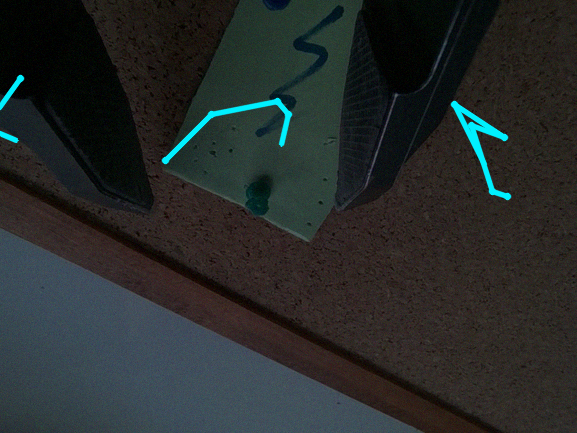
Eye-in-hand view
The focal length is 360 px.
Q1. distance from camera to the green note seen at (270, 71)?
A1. 95mm

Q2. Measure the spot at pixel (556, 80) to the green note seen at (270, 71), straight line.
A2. 79mm

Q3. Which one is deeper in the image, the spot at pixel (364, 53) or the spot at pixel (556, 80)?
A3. the spot at pixel (556, 80)

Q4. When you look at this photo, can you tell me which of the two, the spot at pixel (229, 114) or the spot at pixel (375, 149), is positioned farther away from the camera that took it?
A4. the spot at pixel (229, 114)

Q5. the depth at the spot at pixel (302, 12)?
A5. 88mm

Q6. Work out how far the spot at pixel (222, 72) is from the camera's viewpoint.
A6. 95mm

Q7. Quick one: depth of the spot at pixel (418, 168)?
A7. 109mm

